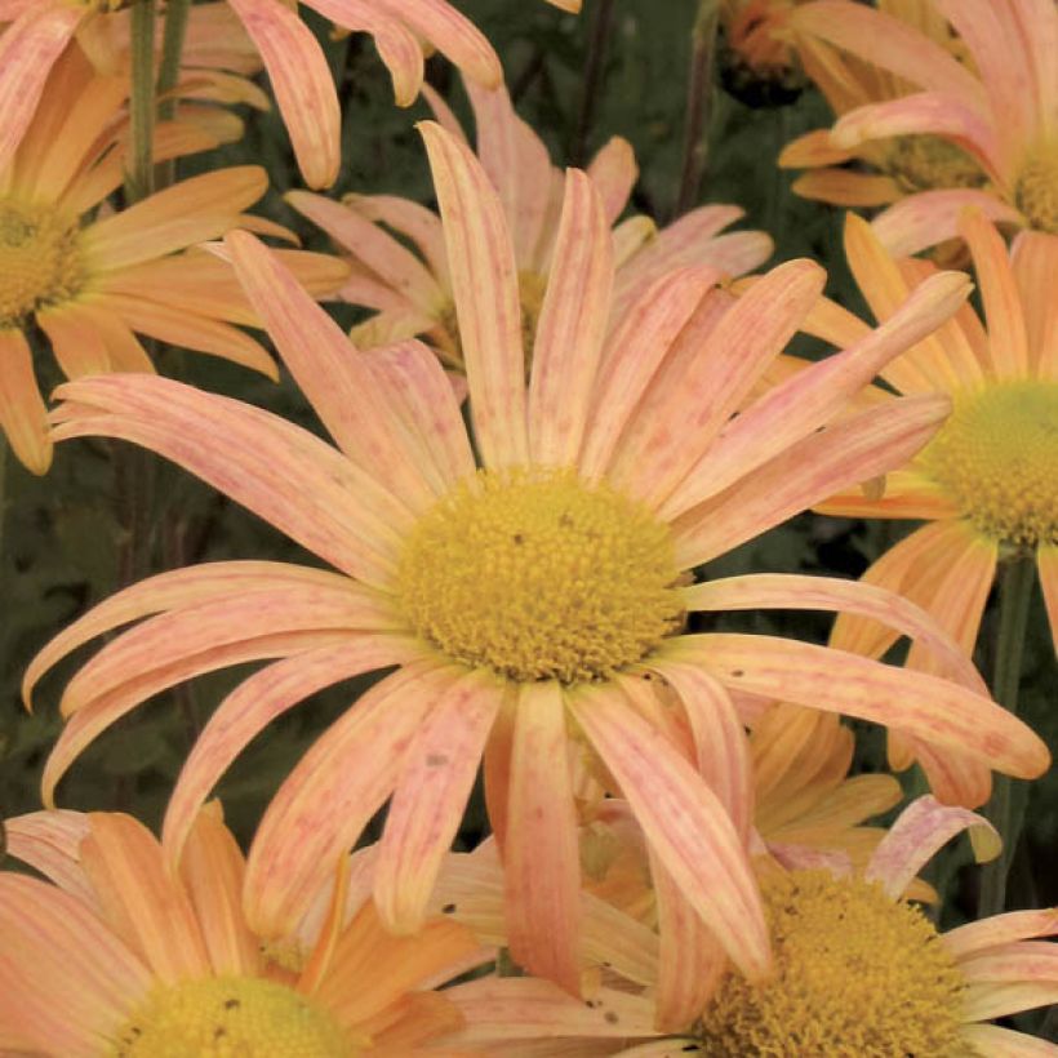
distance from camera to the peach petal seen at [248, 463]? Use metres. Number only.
0.250

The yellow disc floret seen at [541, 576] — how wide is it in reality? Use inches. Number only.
0.8

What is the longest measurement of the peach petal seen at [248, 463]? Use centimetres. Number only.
2.5

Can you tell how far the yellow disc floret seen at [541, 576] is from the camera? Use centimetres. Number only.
25.1

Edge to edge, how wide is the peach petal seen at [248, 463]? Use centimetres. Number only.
0.6

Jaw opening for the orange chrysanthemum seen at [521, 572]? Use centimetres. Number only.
6.4

